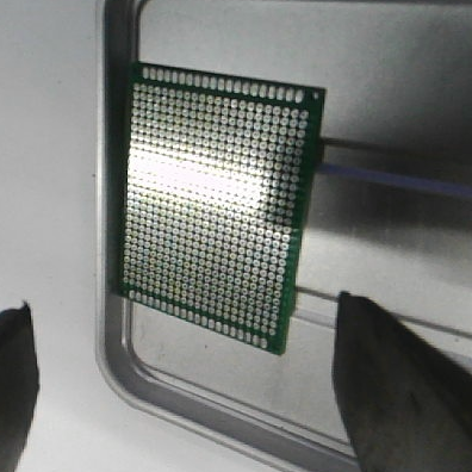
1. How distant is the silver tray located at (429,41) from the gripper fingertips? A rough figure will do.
89 mm.
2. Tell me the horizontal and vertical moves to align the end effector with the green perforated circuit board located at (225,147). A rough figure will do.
Right: 12 mm, up: 22 mm.
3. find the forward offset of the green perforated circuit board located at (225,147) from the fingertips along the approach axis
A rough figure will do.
65 mm.
